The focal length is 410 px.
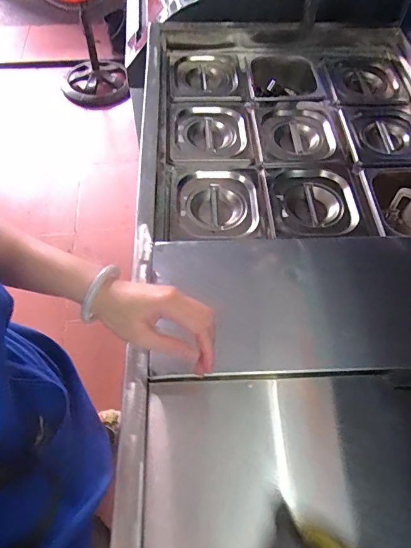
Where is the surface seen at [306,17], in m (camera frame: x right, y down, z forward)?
(0.232, -0.587, 0.935)

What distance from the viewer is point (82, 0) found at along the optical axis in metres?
1.770

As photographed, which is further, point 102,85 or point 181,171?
point 102,85

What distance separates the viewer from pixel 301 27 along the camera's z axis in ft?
3.165

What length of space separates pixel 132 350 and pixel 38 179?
64.26 inches

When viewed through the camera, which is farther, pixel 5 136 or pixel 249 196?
pixel 5 136

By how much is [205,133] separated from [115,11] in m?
1.733

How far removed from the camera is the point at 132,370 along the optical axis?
0.488m

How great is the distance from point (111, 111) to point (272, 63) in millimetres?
1302

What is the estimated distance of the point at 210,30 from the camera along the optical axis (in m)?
0.914

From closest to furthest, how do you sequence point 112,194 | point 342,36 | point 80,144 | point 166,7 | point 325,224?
1. point 325,224
2. point 342,36
3. point 166,7
4. point 112,194
5. point 80,144

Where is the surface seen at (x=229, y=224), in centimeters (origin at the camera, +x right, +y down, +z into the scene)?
(3.9, -8.3, 67.8)

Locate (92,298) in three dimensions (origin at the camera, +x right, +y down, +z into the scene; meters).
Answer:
(-0.107, 0.023, 0.388)

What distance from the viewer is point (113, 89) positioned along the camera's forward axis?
2.090m

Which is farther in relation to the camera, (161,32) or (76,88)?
(76,88)

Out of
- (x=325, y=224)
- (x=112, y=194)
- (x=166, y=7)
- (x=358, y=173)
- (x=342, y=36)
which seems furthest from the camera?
(x=112, y=194)

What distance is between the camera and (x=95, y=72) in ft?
6.885

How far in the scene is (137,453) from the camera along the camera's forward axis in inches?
17.28

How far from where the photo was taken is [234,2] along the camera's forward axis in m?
1.000

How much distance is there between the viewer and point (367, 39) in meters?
0.945

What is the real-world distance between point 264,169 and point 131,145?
137.3 cm

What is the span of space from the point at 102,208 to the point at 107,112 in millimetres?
665

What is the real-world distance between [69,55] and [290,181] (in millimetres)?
2235
